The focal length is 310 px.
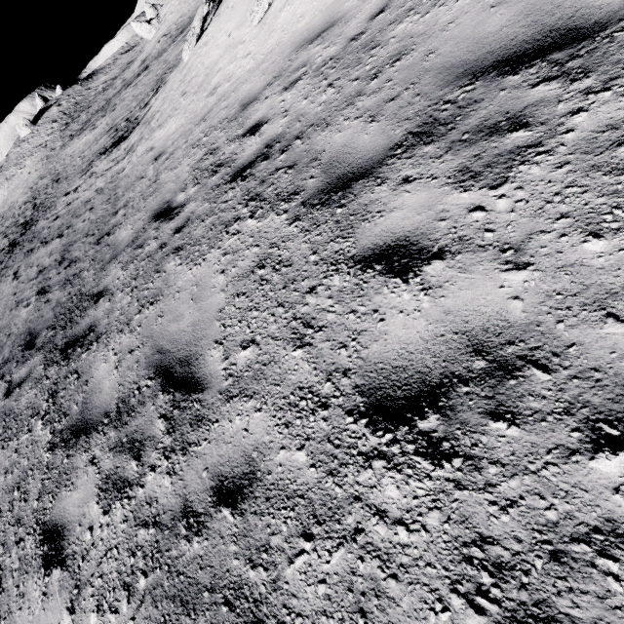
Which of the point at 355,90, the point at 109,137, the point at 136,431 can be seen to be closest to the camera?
the point at 136,431

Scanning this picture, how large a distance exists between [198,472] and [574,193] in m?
3.13

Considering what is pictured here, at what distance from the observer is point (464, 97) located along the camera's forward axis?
261cm

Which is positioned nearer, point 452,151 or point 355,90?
point 452,151

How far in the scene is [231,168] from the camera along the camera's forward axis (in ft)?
16.2

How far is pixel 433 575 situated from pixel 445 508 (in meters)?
0.28

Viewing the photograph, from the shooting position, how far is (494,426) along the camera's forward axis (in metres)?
1.52

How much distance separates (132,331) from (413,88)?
4.31m

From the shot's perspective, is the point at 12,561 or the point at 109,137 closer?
the point at 12,561

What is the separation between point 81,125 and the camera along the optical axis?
128 ft

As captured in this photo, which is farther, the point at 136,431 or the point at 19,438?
the point at 19,438

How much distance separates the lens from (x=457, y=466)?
5.03ft

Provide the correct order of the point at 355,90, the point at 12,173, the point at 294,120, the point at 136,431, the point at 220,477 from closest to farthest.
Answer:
1. the point at 220,477
2. the point at 136,431
3. the point at 355,90
4. the point at 294,120
5. the point at 12,173

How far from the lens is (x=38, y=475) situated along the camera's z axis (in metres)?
3.75

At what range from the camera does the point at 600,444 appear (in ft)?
4.25

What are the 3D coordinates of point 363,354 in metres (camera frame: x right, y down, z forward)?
(0.34, 0.28, 2.09)

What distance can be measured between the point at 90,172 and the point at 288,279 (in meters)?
19.7

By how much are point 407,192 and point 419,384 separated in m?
1.55

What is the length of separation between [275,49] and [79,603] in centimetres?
852

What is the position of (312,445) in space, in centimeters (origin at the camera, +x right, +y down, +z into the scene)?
(0, 86, 201)

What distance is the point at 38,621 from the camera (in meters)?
2.63

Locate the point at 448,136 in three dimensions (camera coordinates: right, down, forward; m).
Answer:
(1.10, -1.41, 2.51)

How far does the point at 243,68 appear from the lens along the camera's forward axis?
705 centimetres
